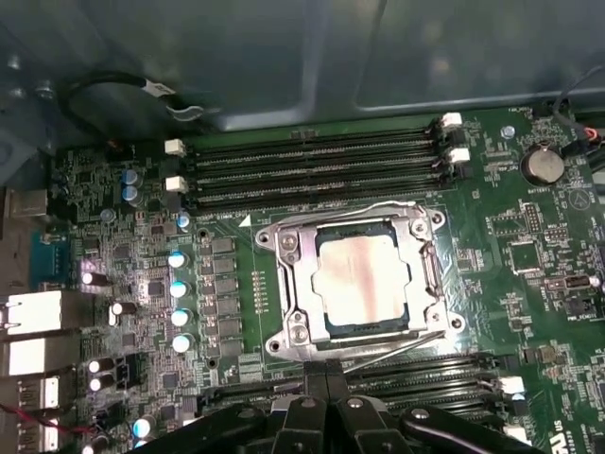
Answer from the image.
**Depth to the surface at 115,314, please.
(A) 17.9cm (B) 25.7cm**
(A) 17.9cm

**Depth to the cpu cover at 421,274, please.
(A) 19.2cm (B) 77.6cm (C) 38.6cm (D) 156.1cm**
(A) 19.2cm

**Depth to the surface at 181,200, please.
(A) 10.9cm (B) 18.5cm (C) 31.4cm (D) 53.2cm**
(B) 18.5cm

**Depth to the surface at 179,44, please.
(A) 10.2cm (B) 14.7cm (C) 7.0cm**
(B) 14.7cm

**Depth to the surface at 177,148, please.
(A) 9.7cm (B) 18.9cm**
(B) 18.9cm

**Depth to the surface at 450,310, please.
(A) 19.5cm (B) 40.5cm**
(A) 19.5cm

